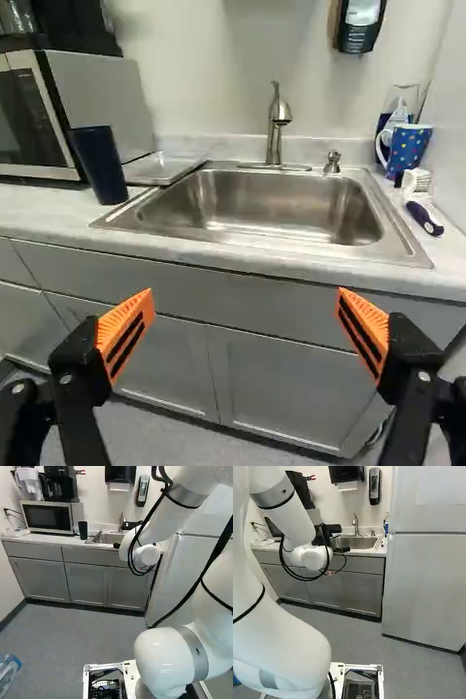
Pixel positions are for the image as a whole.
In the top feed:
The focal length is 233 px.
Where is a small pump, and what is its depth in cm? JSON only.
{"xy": [333, 162], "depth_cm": 74.8}
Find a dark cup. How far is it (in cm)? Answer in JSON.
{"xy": [100, 164], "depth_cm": 51.0}
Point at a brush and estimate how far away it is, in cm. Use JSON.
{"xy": [422, 216], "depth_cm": 45.1}
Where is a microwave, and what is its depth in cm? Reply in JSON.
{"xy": [2, 110], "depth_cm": 57.2}
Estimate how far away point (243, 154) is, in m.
0.892
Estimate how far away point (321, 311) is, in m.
0.411
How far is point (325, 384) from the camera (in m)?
0.540
